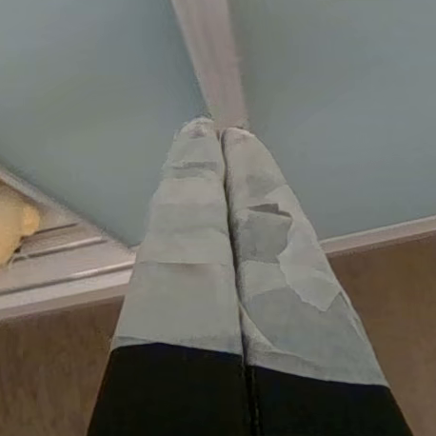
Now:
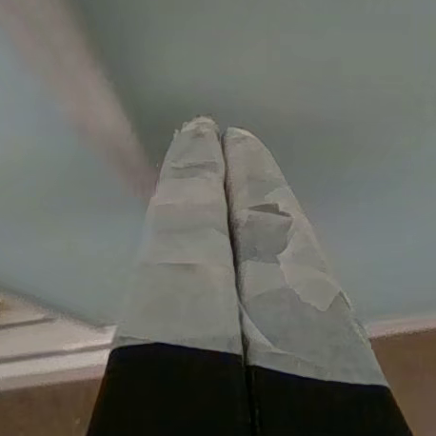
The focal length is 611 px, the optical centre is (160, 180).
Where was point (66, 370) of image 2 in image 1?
[101, 289]
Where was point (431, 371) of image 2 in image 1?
out of view
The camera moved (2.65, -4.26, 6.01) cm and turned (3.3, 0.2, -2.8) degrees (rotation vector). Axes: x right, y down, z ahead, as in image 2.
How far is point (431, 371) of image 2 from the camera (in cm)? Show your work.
Same point in image 1: out of view, so can't triangulate
Depth ≈ 77.7 cm
